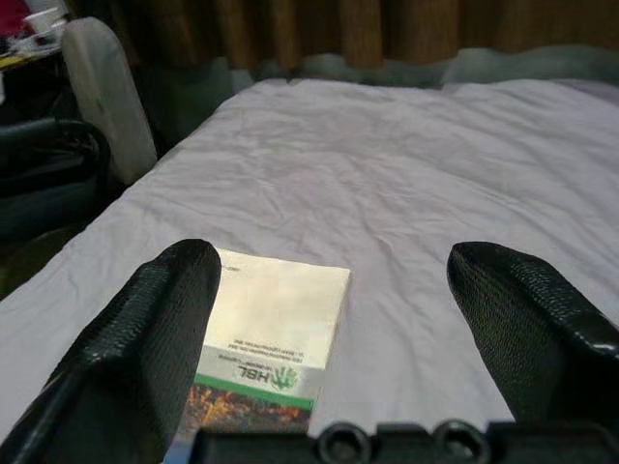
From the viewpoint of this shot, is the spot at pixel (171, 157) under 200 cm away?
Yes.
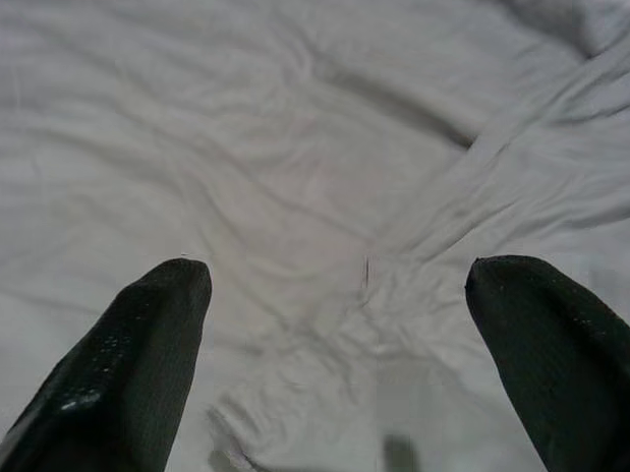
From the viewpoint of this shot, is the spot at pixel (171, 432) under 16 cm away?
Yes.
